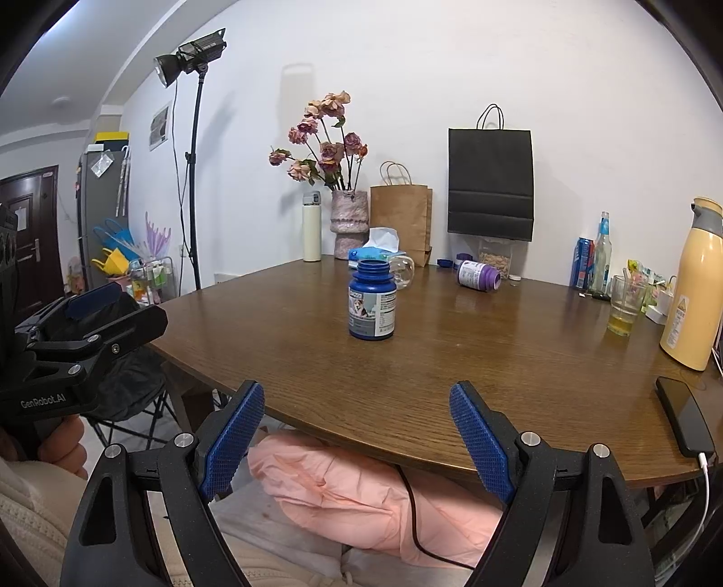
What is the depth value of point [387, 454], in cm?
19.0 centimetres
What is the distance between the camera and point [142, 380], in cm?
80.9 centimetres
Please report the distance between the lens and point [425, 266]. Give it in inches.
33.5 inches
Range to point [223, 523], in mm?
220 millimetres
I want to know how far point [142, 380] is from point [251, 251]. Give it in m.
0.787 metres
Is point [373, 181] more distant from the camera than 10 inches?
Yes
